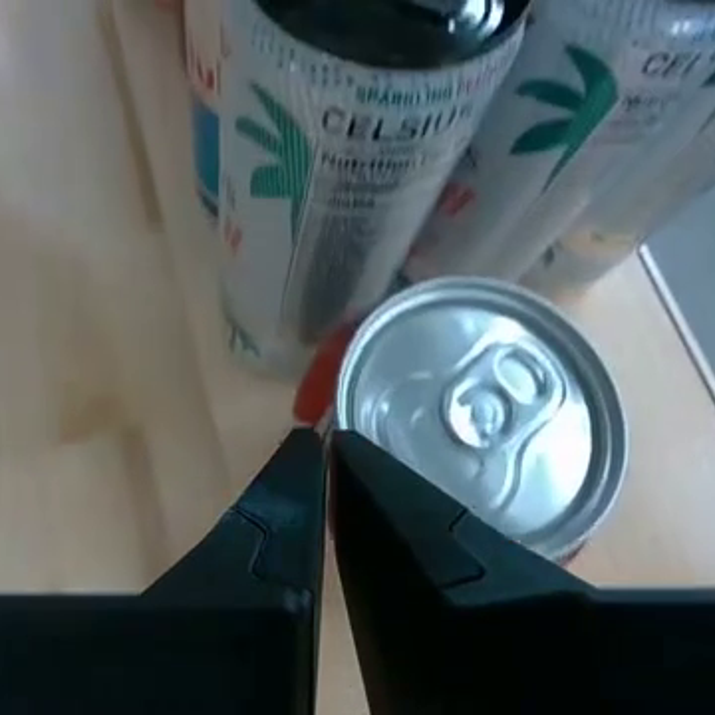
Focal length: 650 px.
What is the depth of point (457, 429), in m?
0.115
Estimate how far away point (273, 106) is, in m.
0.119
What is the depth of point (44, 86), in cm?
34.1
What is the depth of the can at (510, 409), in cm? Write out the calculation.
Actual span: about 5.4 cm
Endpoints: (367, 318), (622, 480)
Apparent span = sqrt((622 - 367)^2 + (480 - 318)^2) = 302 px
Depth = focal length * actual span / apparent span = 650 * 5.4 / 302 = 11.6 cm
